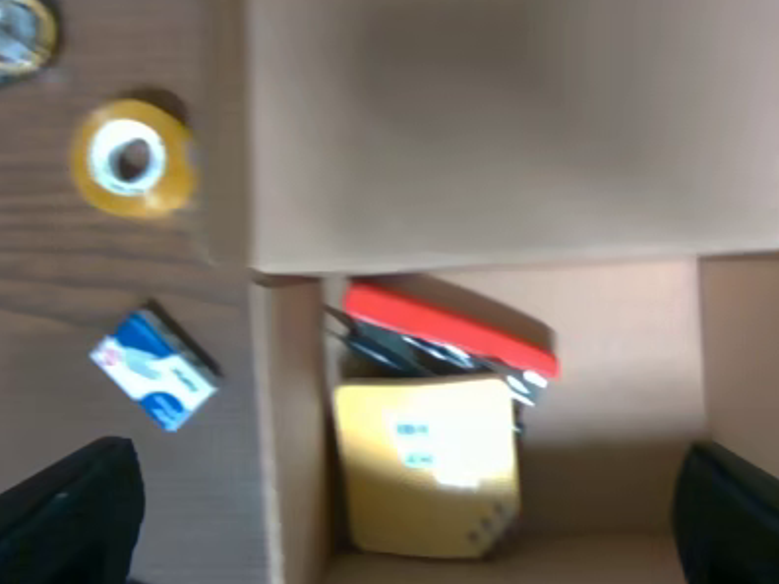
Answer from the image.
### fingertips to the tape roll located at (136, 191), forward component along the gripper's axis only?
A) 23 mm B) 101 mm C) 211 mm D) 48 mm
C

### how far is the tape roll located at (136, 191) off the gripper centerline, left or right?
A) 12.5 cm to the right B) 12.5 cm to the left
B

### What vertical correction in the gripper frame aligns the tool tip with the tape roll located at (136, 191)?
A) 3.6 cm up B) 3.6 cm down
B

